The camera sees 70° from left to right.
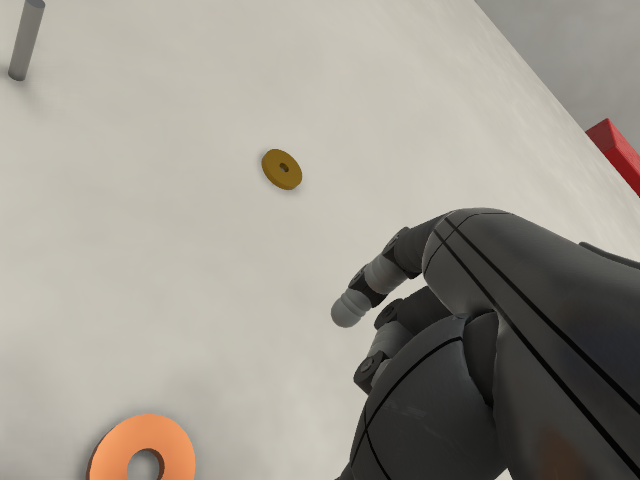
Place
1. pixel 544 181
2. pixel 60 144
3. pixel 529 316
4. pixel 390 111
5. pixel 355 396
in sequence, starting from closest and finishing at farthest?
pixel 529 316
pixel 60 144
pixel 355 396
pixel 390 111
pixel 544 181

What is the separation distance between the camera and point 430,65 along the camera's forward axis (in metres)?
0.682

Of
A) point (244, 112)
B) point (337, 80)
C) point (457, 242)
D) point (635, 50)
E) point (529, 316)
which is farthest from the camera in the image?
point (635, 50)

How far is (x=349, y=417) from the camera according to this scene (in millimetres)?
278

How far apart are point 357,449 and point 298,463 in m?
0.178

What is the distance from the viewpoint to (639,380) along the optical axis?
0.051 meters

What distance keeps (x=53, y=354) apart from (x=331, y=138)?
0.289m

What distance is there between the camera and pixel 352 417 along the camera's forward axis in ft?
0.918

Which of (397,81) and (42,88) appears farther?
(397,81)

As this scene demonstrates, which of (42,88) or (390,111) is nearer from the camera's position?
(42,88)

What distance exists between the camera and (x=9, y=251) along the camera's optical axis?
0.204 metres

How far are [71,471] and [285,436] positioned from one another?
10.4 centimetres

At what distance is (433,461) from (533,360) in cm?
2.6

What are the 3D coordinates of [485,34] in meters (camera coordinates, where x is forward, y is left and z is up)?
(1.011, -0.367, 0.456)

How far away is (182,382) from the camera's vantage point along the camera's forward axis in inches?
8.86

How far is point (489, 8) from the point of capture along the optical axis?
111.75 inches

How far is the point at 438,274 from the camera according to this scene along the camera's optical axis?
9.9cm

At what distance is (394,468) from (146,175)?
0.237 m

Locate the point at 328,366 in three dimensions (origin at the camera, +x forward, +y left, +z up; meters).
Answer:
(0.287, -0.005, -0.080)

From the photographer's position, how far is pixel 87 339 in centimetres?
20.7

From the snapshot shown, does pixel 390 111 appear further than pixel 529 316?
Yes

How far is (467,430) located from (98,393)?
0.590 ft

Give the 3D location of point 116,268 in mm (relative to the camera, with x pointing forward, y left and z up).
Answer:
(232, 103, -14)
